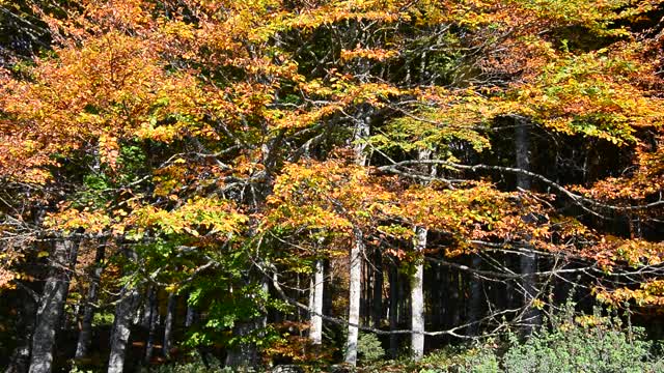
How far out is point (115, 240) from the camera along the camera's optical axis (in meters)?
11.7

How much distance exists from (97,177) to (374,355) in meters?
14.9

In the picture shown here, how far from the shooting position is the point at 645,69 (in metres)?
10.9

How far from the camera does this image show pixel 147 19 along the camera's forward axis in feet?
29.8

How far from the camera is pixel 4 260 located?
968 cm

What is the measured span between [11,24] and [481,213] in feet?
39.8

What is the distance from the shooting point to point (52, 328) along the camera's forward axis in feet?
44.9

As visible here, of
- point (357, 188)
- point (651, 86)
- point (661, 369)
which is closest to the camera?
point (661, 369)

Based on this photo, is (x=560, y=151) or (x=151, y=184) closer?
(x=151, y=184)

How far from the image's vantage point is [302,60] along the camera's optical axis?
1267 centimetres

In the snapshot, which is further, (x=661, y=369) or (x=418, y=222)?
(x=418, y=222)

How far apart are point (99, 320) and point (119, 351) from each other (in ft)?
73.9

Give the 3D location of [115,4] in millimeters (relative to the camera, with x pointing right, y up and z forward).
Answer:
(-3554, 2992, 8109)

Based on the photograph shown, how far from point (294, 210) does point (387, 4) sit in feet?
13.3

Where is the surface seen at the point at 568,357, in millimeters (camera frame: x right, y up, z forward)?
(2754, -2003, 5758)

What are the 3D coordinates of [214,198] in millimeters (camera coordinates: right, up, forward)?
(-2194, -222, 9195)

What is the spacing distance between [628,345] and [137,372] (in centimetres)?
1456

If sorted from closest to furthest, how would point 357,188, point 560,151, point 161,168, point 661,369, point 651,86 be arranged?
point 661,369
point 357,188
point 161,168
point 651,86
point 560,151

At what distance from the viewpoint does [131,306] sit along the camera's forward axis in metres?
13.7

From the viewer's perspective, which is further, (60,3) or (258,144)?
(60,3)

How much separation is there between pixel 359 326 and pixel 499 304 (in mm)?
19669

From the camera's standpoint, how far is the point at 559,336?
251 inches

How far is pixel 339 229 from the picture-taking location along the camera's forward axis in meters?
9.16
